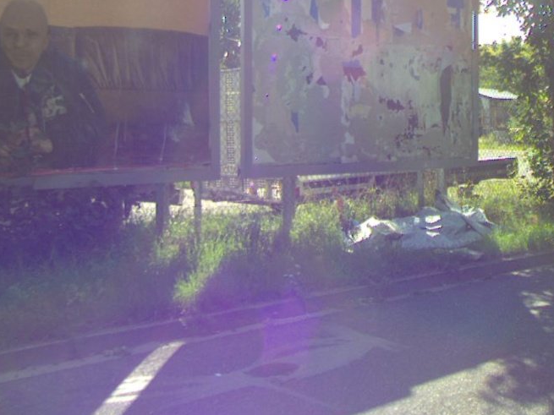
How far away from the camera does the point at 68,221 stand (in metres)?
6.68

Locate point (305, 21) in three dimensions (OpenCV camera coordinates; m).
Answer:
(0.29, -1.79, 8.27)

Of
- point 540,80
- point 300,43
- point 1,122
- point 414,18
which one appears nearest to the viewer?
point 1,122

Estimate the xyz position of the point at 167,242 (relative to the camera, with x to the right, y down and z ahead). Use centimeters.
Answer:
(-93, 28, 715)

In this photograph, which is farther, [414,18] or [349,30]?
[414,18]

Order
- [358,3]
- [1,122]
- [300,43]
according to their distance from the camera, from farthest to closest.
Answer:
[358,3] > [300,43] > [1,122]

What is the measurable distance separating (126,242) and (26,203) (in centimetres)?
92

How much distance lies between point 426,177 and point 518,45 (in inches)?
86.4

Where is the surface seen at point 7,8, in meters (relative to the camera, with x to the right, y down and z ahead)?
(-2.04, -1.45, 6.19)

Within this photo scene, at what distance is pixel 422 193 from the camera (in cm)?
970

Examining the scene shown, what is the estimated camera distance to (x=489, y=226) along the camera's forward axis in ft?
30.6

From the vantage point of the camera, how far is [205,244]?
23.7 ft

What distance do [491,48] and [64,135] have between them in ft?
20.0

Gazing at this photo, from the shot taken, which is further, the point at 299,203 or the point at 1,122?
the point at 299,203

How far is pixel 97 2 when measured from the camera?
6.70 m

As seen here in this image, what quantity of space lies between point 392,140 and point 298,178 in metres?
1.34

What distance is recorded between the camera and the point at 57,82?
21.1 ft

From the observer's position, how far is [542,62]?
1175 cm

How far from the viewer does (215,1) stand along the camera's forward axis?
7442mm

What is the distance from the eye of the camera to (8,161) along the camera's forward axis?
6.01 metres

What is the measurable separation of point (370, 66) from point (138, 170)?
123 inches

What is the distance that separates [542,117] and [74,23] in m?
6.48
